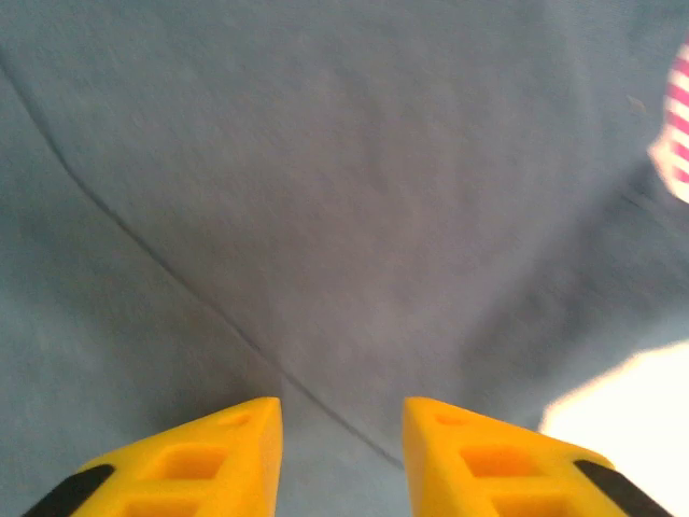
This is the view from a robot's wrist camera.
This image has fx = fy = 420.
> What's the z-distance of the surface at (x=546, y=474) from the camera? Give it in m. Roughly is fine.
about 0.06 m
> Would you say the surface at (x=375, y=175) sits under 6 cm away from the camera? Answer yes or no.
no
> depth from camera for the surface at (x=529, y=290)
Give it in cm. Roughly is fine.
about 14 cm
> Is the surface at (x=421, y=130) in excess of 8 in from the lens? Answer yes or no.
no
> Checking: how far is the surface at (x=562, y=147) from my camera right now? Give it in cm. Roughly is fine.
about 13 cm
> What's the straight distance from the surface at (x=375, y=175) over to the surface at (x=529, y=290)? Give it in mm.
about 72 mm
